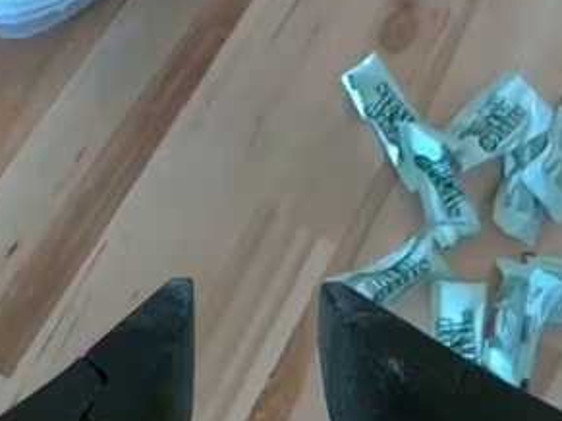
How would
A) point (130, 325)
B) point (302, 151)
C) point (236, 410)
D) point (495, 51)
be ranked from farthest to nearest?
1. point (495, 51)
2. point (302, 151)
3. point (236, 410)
4. point (130, 325)

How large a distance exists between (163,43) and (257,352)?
13.3 centimetres

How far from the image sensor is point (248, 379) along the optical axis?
25.2cm

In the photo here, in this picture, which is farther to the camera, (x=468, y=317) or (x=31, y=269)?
(x=468, y=317)

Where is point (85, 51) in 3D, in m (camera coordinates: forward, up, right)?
(0.244, 0.064, -0.079)

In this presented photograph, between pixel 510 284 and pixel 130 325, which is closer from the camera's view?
pixel 130 325

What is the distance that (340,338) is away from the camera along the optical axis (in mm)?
101

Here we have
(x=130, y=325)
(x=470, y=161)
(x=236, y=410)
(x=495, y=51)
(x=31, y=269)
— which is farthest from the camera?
(x=495, y=51)

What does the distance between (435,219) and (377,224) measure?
2.6 cm

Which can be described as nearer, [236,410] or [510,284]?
[236,410]

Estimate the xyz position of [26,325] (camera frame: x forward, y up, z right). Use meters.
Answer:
(0.223, -0.043, -0.095)

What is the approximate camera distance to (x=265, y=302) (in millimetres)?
259

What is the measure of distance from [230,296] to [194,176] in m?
0.051

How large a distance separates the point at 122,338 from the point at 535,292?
26.0 cm

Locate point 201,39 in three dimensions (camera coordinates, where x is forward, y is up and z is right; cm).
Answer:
(26.4, 7.3, -3.4)

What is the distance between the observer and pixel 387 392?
8.4 centimetres

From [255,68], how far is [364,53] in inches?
2.14

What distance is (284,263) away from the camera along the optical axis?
0.868 ft

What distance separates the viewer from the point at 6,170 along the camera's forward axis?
0.745ft

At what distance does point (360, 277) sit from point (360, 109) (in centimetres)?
7.3

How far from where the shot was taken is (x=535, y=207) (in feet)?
1.012

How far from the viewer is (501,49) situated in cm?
32.3

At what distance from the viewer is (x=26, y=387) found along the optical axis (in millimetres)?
220
